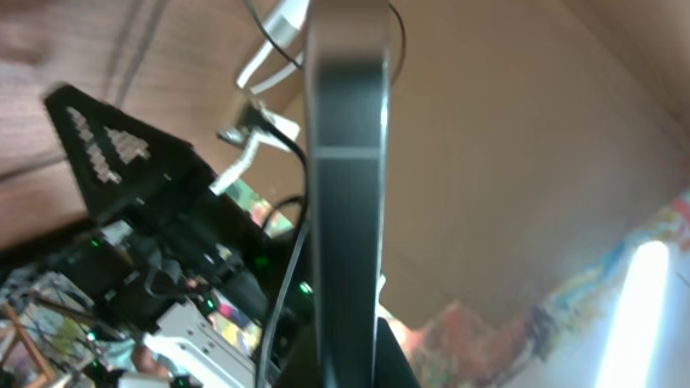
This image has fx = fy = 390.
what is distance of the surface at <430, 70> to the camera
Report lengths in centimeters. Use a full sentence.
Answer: The surface at <430, 70> appears at a camera distance of 86.1 cm.
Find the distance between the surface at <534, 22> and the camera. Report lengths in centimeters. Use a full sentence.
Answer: Along the camera's viewing axis, the surface at <534, 22> is 79.9 cm out.
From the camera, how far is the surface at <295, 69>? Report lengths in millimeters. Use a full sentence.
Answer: Measured from the camera, the surface at <295, 69> is 733 mm away.
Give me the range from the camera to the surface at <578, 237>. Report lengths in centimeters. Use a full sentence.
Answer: The camera sees the surface at <578, 237> at a depth of 88.6 cm.
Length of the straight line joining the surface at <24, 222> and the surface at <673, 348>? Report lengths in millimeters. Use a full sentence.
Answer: Taking depth into account, the surface at <24, 222> and the surface at <673, 348> are 2722 mm apart.
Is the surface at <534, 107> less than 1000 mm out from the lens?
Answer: Yes
